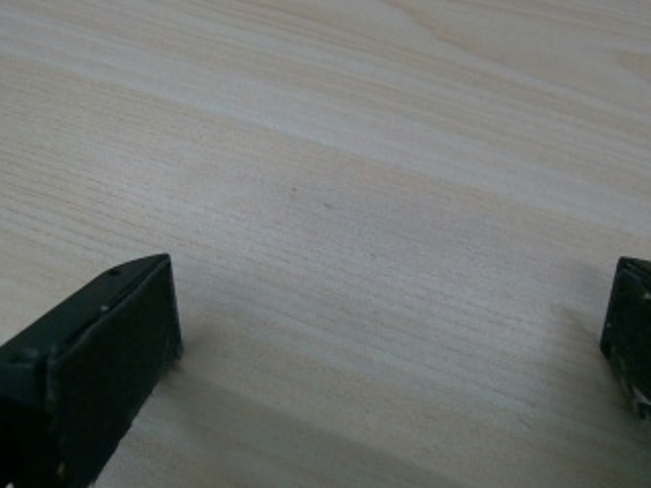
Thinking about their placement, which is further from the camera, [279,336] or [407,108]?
[407,108]

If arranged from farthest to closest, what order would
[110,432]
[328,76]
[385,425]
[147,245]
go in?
[328,76] → [147,245] → [385,425] → [110,432]

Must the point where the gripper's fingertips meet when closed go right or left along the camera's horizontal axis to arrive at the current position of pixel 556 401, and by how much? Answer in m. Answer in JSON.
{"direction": "right", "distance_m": 0.034}

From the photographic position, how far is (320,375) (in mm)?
97

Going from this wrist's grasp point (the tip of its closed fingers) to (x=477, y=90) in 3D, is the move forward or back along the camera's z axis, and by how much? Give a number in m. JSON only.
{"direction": "forward", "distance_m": 0.019}

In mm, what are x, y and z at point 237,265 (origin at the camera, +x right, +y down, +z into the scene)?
(-21, 5, 109)

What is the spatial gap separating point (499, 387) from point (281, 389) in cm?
4.7

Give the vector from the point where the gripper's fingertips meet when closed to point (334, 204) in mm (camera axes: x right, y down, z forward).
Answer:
(-13, -17, 4)

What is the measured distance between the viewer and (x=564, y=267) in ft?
0.343

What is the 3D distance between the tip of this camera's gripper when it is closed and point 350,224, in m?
0.014

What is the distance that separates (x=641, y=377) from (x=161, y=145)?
4.92 inches

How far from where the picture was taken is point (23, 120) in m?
0.133

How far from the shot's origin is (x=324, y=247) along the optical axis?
0.110 meters

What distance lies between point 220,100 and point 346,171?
45 millimetres

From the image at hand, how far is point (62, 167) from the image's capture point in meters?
0.125

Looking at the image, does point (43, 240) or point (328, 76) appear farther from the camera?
point (328, 76)

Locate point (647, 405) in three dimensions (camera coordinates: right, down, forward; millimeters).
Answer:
(65, 33, 85)

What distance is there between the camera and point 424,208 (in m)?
0.114

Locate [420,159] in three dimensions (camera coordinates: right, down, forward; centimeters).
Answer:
(2.6, -2.3, 12.0)

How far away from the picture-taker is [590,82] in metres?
0.130

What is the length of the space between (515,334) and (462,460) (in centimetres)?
3.0

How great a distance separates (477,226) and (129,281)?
0.263 ft

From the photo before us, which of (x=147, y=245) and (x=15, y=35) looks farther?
(x=15, y=35)

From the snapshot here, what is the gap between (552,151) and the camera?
0.120 metres

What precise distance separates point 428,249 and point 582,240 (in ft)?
0.129

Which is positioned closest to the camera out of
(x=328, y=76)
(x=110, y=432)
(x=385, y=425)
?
(x=110, y=432)

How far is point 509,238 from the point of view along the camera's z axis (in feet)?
0.356
